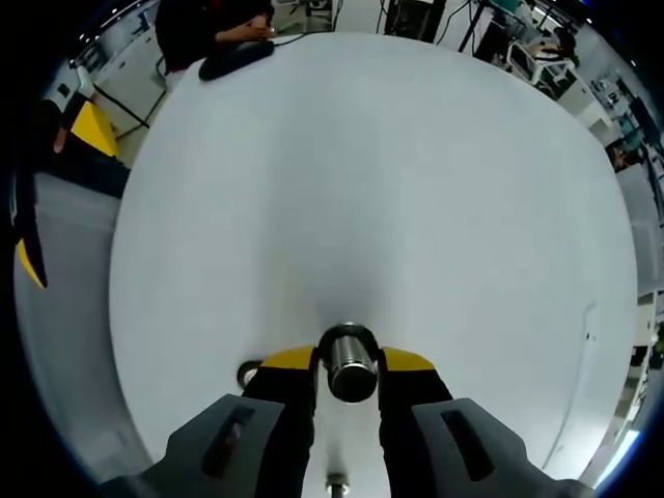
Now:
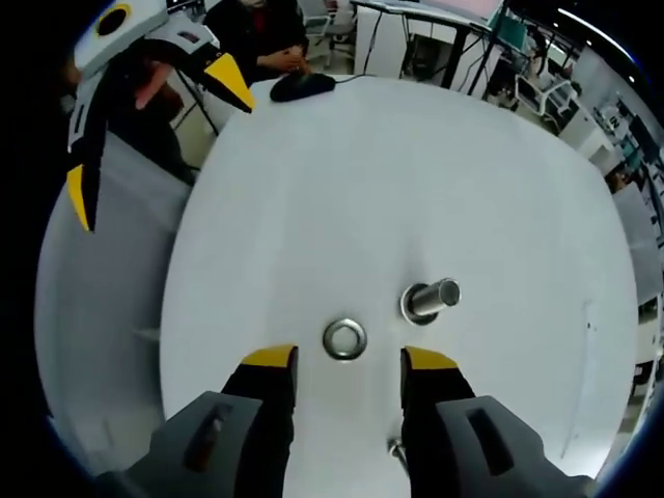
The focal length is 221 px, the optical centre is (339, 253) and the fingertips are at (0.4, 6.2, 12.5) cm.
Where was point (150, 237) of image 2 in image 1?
[92, 250]
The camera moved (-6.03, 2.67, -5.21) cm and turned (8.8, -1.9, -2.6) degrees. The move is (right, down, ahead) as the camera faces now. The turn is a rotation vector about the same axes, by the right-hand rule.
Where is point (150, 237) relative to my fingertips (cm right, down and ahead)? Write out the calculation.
In image 1: (92, 250)
Lens distortion: too large to triangulate
Estimated depth ≈ 18.5 cm
Right of the camera ≈ -21.9 cm
Down from the camera ≈ -1.9 cm
From the fingertips = (right, down, depth) - fingertips = (-21.9, -1.9, 18.5) - (0.4, 6.2, 12.5) = (-22.3, -8.1, 6.0) cm
Between the fingers? no
